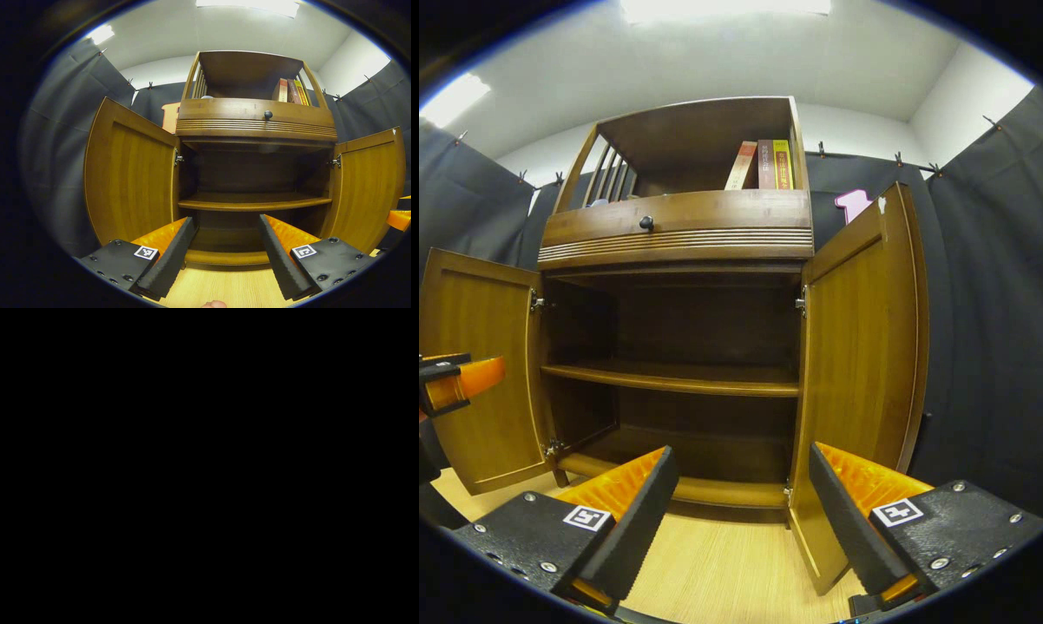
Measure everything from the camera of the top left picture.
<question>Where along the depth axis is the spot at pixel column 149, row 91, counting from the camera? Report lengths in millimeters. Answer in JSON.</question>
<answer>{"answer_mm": 1111}</answer>
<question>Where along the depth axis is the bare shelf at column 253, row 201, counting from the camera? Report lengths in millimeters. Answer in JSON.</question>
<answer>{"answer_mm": 426}</answer>
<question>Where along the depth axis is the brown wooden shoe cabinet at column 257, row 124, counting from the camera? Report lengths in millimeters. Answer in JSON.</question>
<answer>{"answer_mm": 380}</answer>
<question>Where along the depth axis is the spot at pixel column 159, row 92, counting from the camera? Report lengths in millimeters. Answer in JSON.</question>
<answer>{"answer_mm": 1087}</answer>
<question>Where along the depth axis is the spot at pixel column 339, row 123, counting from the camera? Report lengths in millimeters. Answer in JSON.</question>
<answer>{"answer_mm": 847}</answer>
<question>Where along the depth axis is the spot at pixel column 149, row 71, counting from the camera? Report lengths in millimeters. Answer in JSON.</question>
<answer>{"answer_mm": 1849}</answer>
